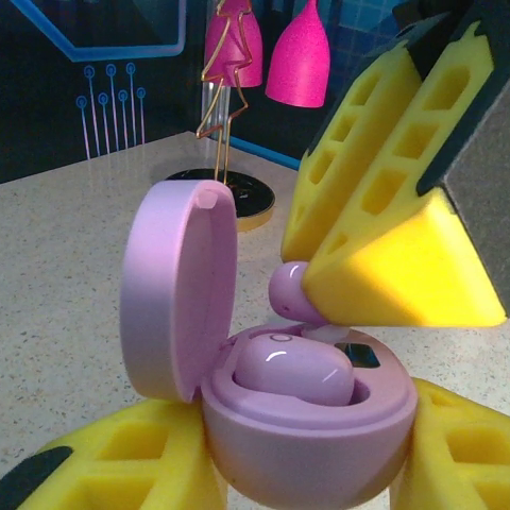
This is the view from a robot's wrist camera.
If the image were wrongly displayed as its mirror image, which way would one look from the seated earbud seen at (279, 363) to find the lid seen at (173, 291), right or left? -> right
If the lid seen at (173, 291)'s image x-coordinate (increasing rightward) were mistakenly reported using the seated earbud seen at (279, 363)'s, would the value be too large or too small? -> too large
